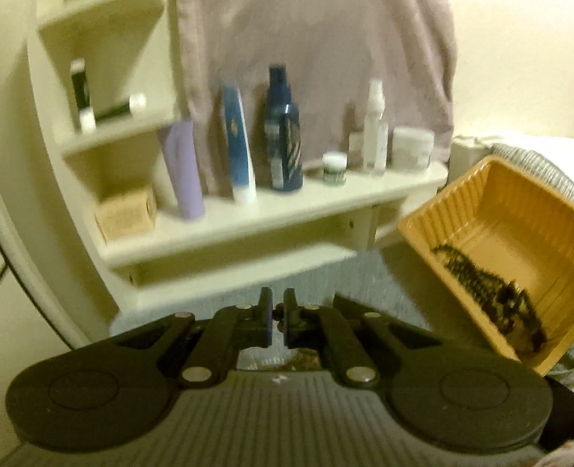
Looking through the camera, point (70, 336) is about 341 millimetres away.
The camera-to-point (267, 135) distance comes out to 301 millimetres.
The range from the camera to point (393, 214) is 463 millimetres.
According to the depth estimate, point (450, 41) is 314 millimetres from the camera.
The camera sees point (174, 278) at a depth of 368 millimetres.
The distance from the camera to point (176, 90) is 270 millimetres.
